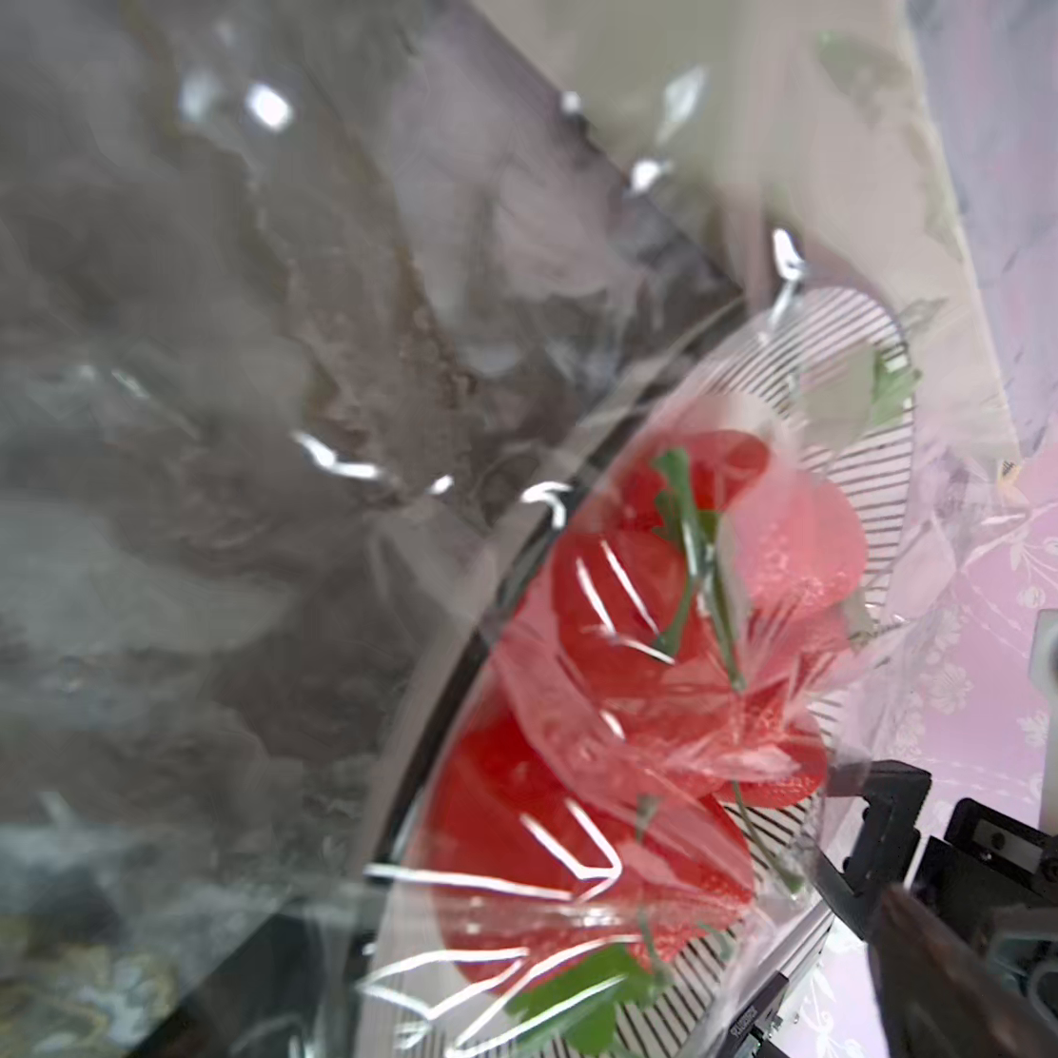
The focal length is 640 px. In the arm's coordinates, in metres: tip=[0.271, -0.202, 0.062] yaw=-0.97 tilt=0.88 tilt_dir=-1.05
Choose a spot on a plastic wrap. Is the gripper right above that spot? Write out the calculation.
Plastic wrap: at (228, 335)
Going straight down, the gripper lands at: (399, 753)
Error right in the picture: about -0.010 m
Error up in the picture: about 0.074 m
Picture right, in the arm's axes = (cos(yaw), sin(yaw)) = (cos(-0.97), sin(-0.97)) = (0.565, -0.825)
Picture up, in the arm's axes = (-sin(yaw), cos(yaw)) = (0.825, 0.565)
Move = error right * picture right + error up * picture up = -0.010 * (0.565, -0.825) + 0.074 * (0.825, 0.565) = (0.055, 0.050) m
Goal = tip + move = (0.271, -0.202) + (0.055, 0.050) = (0.326, -0.152) m
Distance to move = sqrt(0.055^2 + 0.050^2) = 0.074 m
Lined up (within 0.02 m)? 0.074 >= 0.02, so no
